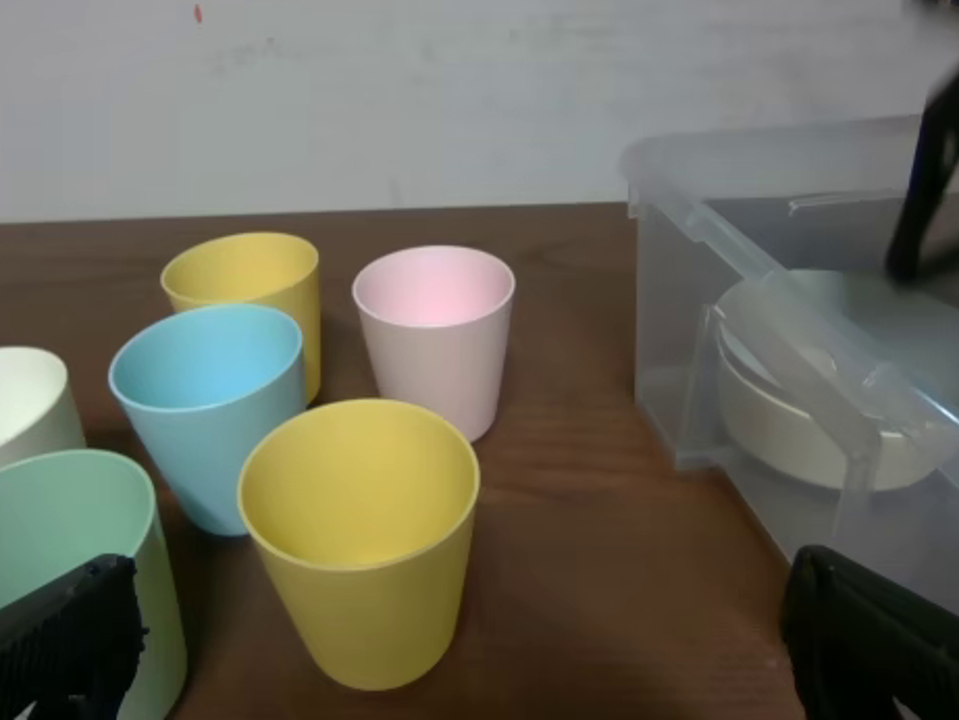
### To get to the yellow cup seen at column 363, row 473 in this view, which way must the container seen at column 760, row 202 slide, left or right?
left

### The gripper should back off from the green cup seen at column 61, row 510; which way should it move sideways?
right

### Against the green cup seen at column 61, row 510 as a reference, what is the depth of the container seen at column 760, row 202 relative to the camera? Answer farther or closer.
farther

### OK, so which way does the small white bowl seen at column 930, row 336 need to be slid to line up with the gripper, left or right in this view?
left

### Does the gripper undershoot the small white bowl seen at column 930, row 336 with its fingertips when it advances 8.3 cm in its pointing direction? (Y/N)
Y

